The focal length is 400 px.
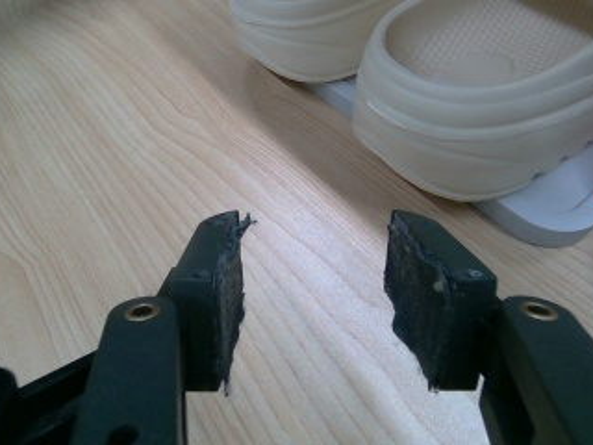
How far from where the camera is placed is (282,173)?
21.2cm

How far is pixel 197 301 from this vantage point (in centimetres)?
7.2

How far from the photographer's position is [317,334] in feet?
0.540

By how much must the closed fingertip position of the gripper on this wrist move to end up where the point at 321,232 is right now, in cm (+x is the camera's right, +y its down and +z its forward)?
(0.7, -0.2, 7.8)

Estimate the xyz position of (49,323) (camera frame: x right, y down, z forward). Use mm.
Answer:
(-113, 46, 178)

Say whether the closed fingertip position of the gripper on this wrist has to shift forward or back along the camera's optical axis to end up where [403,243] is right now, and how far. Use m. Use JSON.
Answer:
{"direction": "back", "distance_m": 0.018}

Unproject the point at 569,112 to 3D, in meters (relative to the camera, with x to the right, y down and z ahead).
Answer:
(0.097, -0.039, 0.146)

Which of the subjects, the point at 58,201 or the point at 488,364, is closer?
the point at 488,364

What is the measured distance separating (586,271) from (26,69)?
0.368m

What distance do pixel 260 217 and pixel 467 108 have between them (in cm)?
10.3

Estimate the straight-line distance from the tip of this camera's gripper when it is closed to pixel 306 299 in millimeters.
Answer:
66

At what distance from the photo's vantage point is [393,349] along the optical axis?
15.9 centimetres

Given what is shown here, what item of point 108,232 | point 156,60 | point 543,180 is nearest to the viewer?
point 543,180

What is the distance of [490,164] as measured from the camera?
0.502 ft

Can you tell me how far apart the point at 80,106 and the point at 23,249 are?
10.8cm

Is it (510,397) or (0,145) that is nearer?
(510,397)

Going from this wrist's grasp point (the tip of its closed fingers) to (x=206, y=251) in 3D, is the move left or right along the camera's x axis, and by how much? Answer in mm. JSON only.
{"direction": "left", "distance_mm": 24}

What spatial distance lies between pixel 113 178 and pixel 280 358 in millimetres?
139

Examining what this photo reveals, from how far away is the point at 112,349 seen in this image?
0.195ft

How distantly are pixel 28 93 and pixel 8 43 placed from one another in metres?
0.079

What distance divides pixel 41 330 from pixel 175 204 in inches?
3.30

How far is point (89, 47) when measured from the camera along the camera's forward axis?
0.975ft

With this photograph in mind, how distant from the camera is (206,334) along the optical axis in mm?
74

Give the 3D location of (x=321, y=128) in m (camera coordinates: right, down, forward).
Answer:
(0.014, -0.053, 0.228)

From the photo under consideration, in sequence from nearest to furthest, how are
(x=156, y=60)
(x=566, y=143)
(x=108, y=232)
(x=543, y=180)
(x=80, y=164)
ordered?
(x=566, y=143) → (x=543, y=180) → (x=108, y=232) → (x=80, y=164) → (x=156, y=60)

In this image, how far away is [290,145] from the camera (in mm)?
223

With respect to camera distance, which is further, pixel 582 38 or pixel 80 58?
pixel 80 58
